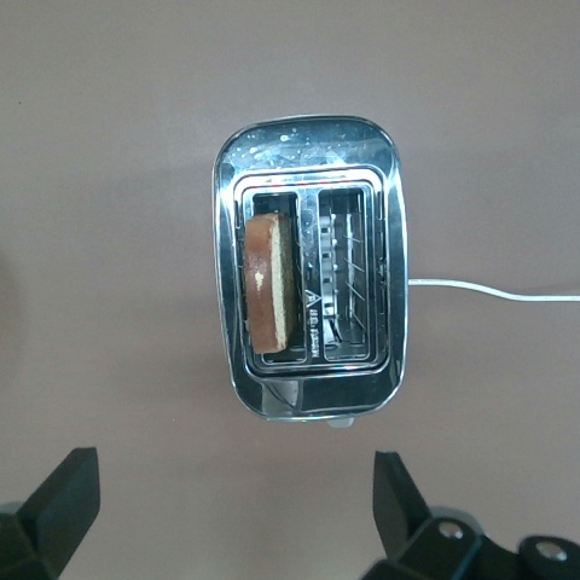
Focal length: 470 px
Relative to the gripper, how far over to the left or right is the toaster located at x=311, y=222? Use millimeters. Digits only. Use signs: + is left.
-44
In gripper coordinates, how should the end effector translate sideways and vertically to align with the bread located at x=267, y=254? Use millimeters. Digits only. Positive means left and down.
[-9, -66]
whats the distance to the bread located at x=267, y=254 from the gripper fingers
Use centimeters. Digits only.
18.5
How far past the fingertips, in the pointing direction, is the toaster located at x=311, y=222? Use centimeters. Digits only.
22.1
